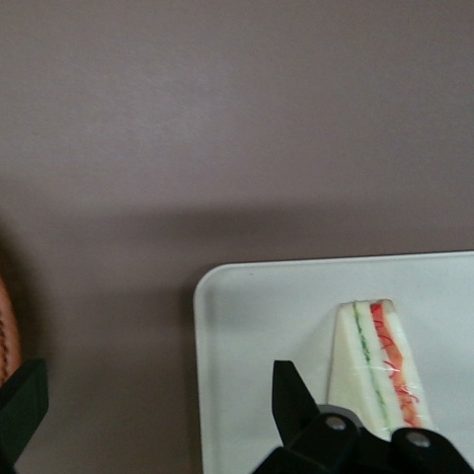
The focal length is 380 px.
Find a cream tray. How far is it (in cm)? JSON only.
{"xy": [269, 326], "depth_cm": 35.4}
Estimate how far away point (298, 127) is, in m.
0.320
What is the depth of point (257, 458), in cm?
38.3
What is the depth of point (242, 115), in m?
0.318
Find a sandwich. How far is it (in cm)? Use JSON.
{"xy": [375, 367], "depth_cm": 31.3}
